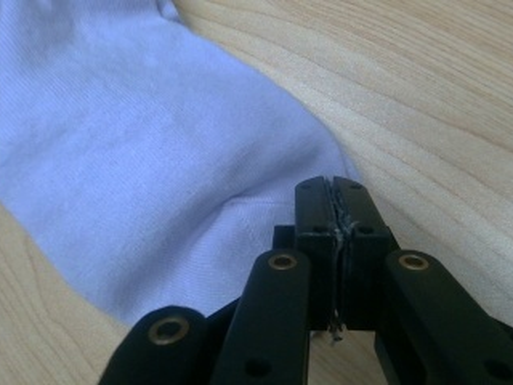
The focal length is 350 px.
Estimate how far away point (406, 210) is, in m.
0.113
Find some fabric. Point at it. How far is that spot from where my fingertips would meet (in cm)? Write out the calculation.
Where the fingertips would meet: pixel (320, 219), depth ≈ 11.2 cm
Fabric: pixel (153, 148), depth ≈ 11.7 cm
Forward = object depth - fingertip depth = 11.7 - 11.2 = 0.5 cm
Right of the fingertips ≈ -5.6 cm
Down from the fingertips ≈ -2.3 cm
Straight-line distance = √(forward² + right² + down²) = √(0.5² + (-5.6)² + (-2.3)²) = 6.1 cm
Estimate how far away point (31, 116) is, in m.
0.133
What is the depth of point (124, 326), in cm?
11.4
